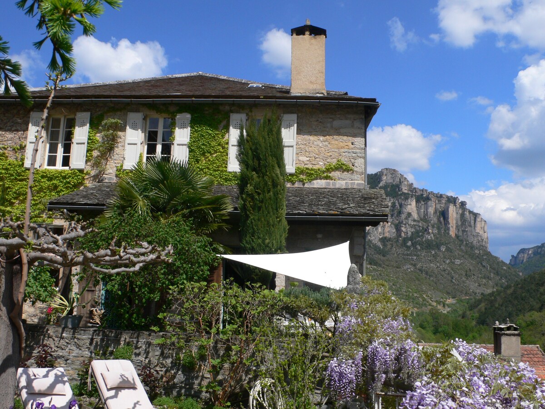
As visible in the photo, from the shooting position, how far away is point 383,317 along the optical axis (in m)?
6.09

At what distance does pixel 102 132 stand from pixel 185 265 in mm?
5437

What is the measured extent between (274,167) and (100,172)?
15.5ft

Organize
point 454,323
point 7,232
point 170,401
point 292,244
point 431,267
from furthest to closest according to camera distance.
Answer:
1. point 431,267
2. point 454,323
3. point 292,244
4. point 170,401
5. point 7,232

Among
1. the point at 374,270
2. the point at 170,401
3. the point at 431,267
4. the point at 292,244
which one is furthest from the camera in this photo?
the point at 431,267

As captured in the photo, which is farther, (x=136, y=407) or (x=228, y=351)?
(x=228, y=351)

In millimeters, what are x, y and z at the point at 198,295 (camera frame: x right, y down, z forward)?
(-1106, 1358, 7270)

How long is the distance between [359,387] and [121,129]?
28.2ft

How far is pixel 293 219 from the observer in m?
9.85

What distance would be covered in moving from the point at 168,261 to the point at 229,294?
2.26m

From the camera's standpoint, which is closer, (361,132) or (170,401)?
(170,401)

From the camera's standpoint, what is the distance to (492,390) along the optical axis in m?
3.80

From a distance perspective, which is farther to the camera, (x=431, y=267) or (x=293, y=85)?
(x=431, y=267)

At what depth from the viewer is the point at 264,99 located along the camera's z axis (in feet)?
37.1

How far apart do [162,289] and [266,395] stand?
8.99 ft

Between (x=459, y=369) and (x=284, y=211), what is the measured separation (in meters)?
5.53

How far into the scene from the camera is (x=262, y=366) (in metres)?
6.43

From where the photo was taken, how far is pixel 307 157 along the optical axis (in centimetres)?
1152

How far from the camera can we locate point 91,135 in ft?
38.9

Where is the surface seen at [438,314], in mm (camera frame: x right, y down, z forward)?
(11574, 7668, 33906)

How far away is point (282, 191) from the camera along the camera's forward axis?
31.3 ft

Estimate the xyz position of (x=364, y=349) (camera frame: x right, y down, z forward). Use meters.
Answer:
(1.13, 1.78, 5.93)

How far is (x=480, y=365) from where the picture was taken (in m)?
4.27
